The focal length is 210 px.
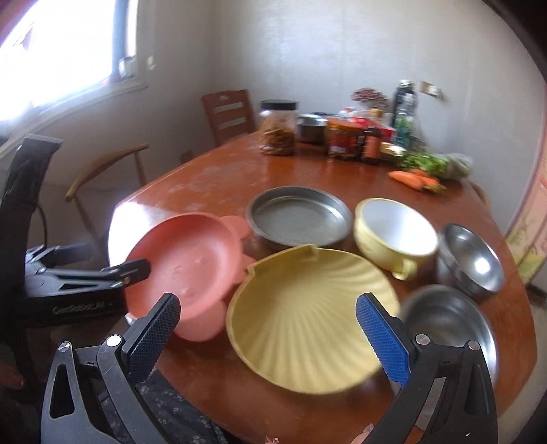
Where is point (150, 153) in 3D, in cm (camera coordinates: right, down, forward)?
(-67.4, -45.3, 99.3)

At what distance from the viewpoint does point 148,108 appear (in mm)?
855

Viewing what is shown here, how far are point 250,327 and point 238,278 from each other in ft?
0.15

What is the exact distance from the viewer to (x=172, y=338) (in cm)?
16.2

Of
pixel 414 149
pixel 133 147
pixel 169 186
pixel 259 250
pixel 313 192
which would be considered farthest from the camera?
pixel 133 147

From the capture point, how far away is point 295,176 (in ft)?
1.35

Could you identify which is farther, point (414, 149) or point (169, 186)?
point (414, 149)

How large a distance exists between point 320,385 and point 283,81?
144.4 cm

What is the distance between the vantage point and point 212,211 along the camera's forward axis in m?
0.32

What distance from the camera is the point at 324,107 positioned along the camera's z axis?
43.00 inches

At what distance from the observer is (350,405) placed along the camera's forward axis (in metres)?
0.12

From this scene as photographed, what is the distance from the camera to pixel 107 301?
0.320 ft

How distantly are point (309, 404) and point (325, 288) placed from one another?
0.12 m

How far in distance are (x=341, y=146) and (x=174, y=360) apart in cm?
54.4

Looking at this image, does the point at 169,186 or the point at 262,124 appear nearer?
the point at 169,186

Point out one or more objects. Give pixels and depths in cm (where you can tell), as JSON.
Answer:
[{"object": "yellow shell plate", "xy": [307, 307], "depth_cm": 18.9}, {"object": "steel bowl", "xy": [451, 324]}]

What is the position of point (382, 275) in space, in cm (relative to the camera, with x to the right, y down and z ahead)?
(11.3, 4.3, 18.8)

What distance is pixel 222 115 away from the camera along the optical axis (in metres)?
1.09
